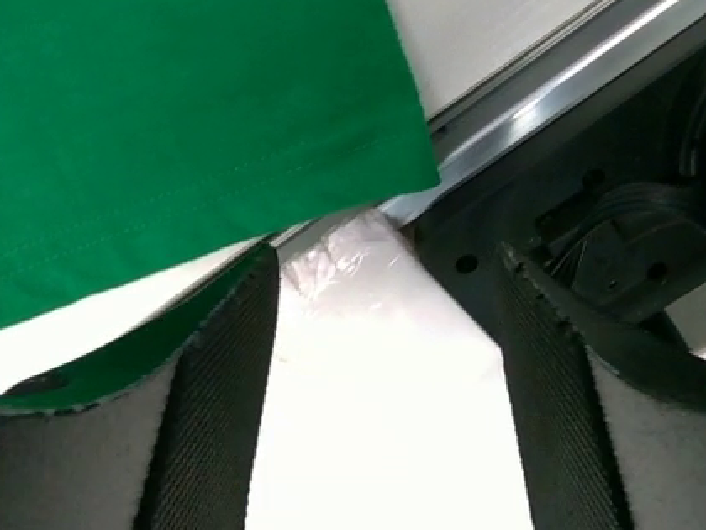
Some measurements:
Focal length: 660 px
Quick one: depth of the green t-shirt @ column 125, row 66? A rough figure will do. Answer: About 0.15m.
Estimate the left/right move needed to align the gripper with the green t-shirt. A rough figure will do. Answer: Just about 0.06m to the left.
